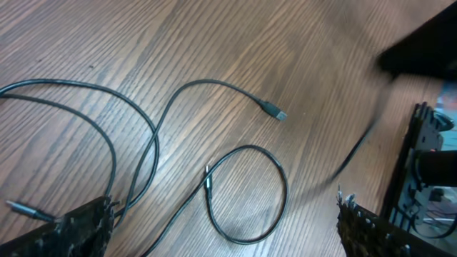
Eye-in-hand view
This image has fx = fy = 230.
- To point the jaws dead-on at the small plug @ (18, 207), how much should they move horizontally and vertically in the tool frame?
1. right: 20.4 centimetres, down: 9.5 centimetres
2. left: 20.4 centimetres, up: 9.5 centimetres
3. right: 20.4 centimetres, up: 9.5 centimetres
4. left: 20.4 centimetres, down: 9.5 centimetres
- 4. left: 20.4 centimetres, down: 9.5 centimetres
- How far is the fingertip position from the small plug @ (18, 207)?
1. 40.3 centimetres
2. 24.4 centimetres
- 2. 24.4 centimetres
